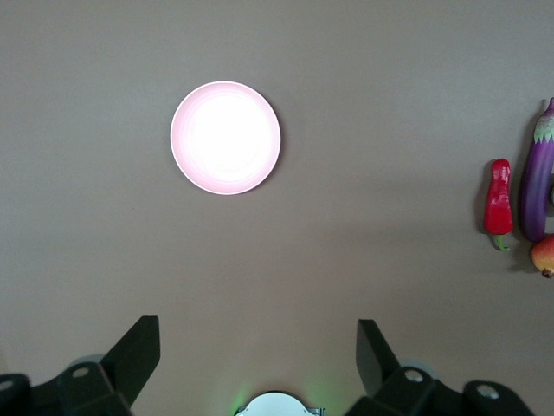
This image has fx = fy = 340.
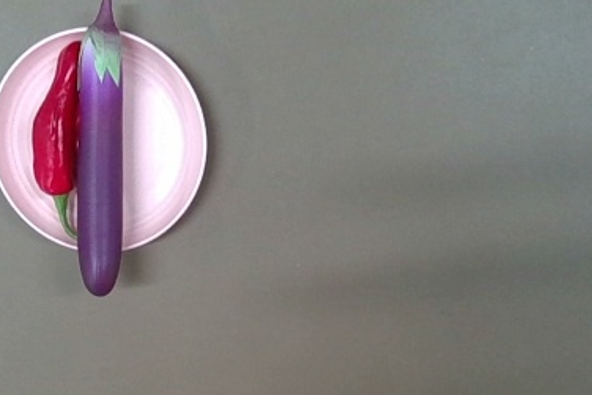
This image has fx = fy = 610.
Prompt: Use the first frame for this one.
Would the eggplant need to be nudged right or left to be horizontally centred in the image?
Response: left

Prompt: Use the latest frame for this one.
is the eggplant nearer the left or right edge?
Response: left

